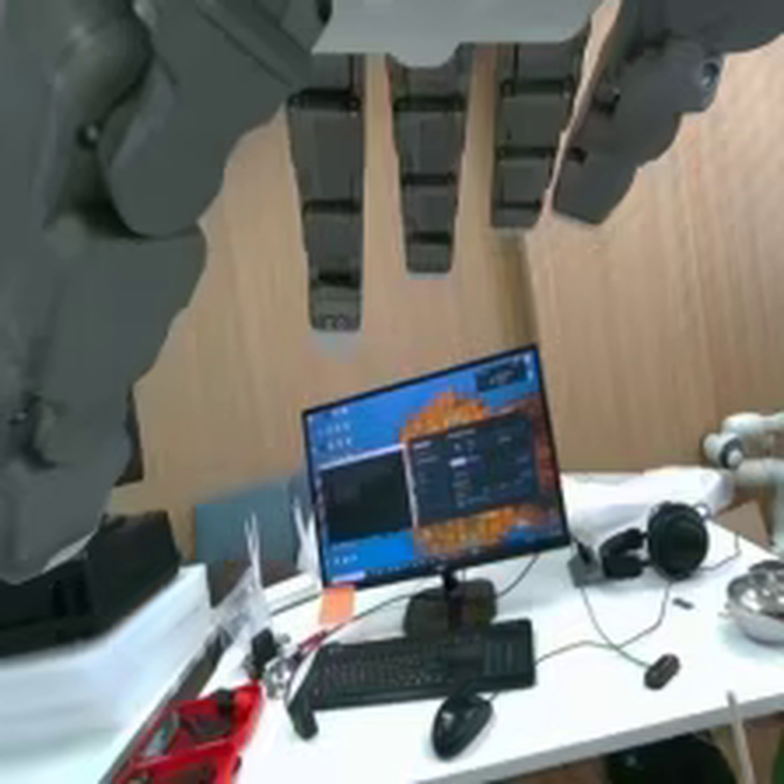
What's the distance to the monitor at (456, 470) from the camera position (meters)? It's roughly 1.058 m from the lens.
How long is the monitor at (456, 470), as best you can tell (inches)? Approximately 21.5 in.
